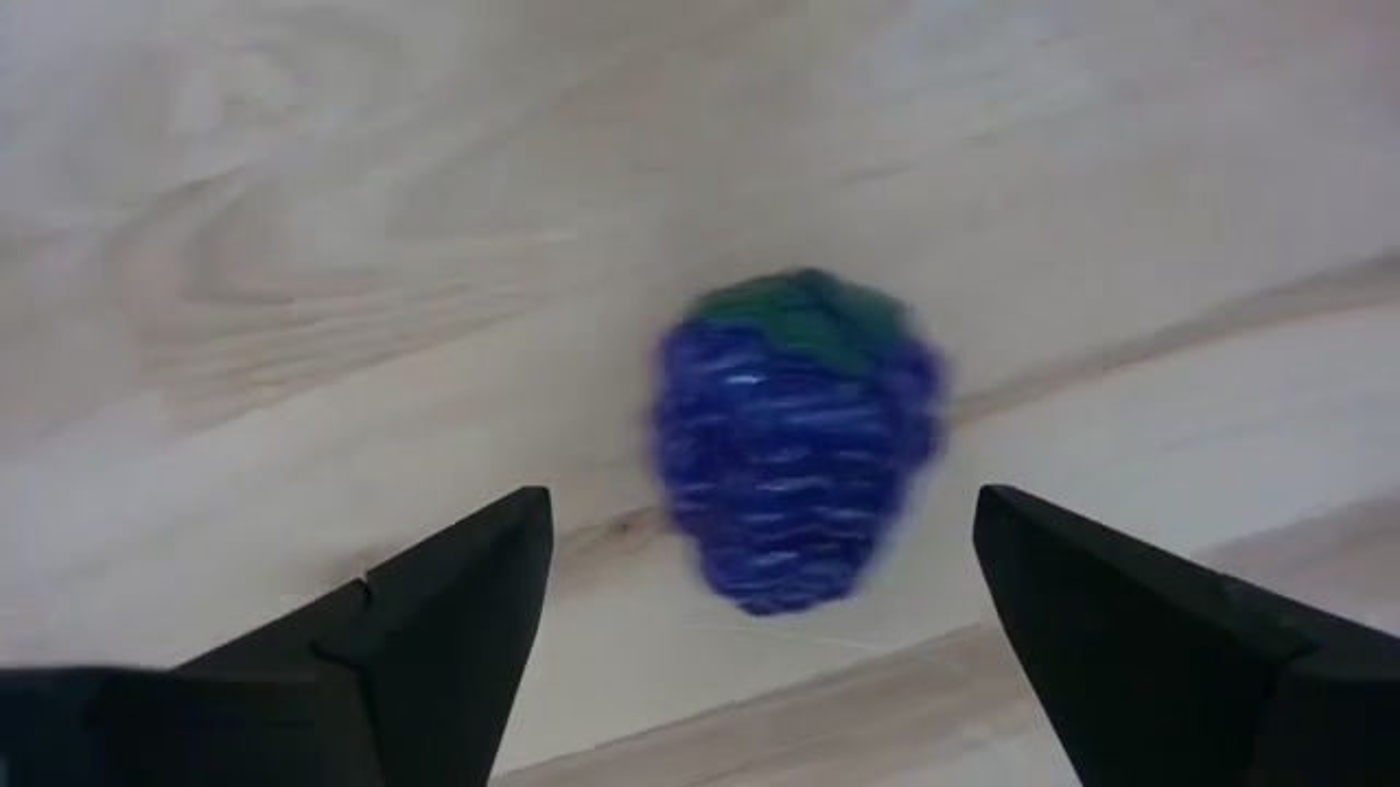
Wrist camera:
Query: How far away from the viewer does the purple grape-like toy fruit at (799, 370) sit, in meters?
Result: 0.100
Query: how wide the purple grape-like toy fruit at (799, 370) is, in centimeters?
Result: 4.4
